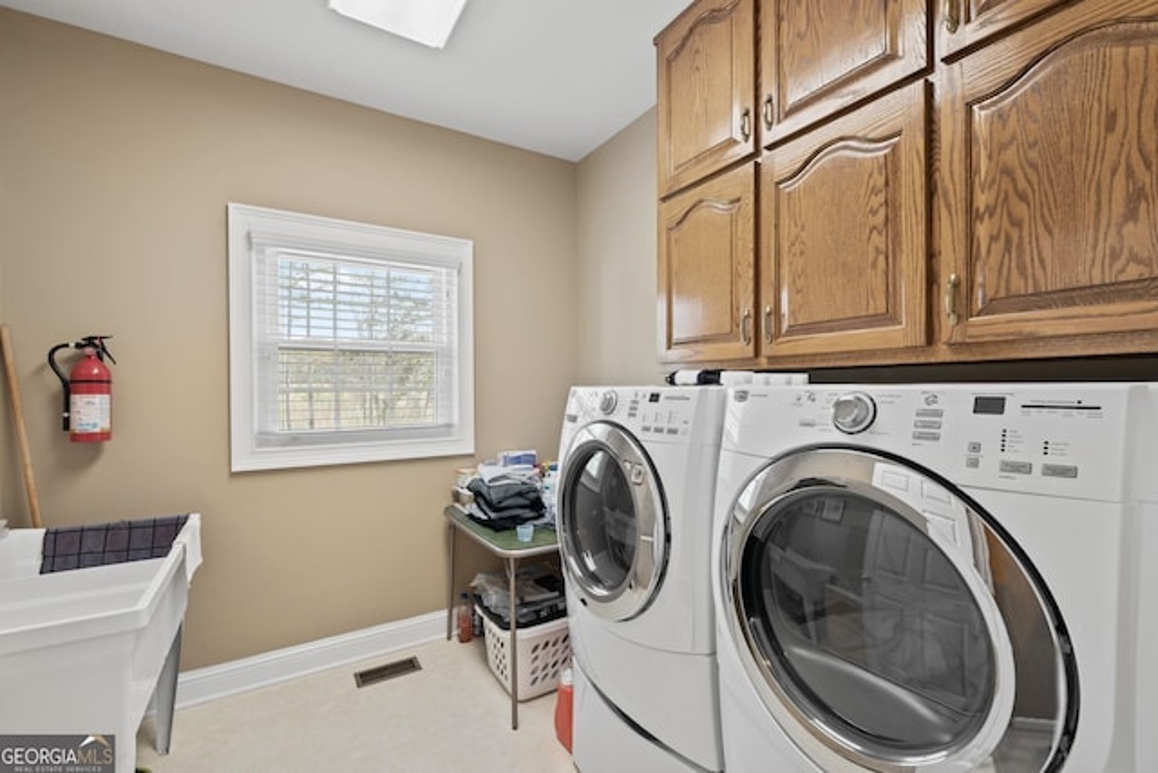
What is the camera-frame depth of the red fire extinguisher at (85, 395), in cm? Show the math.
Edge pixels: (80, 338), (102, 442)
Physical size parallel to the image plane ~ 37.2 cm
Apparent size = sqrt((102 - 80)**2 + (442 - 338)**2) = 106 px
Focal length ~ 500 px
Distance from the camera = focal length * physical size / apparent size = 500 * 37.2 / 106 = 175.5 cm
